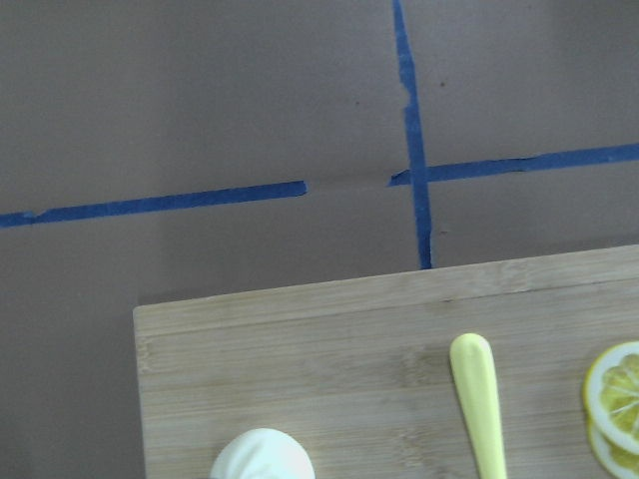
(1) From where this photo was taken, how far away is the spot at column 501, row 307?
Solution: 10.4 inches.
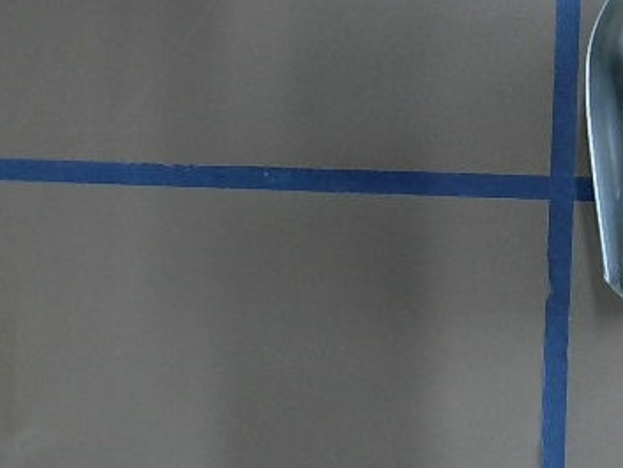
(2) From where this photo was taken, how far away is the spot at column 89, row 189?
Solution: 14.8 inches.
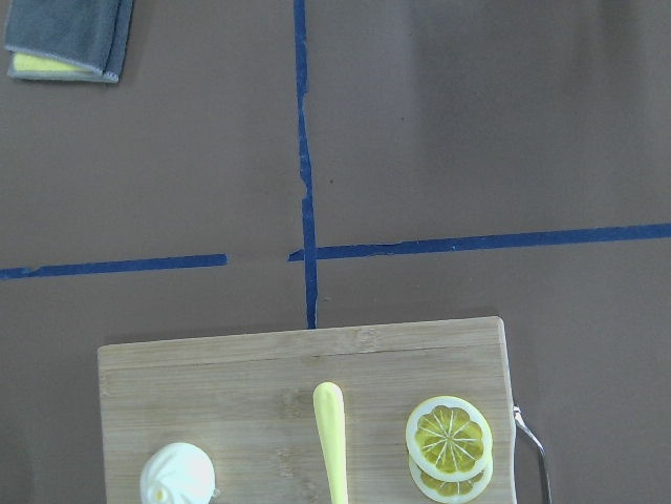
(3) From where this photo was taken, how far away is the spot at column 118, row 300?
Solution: 16.8 inches.
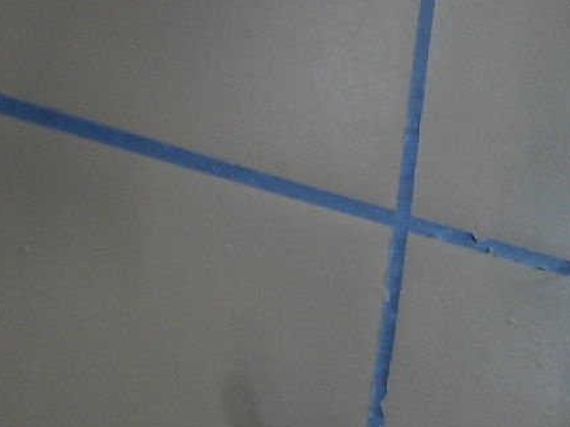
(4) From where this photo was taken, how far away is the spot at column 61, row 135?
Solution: 12.1 inches.
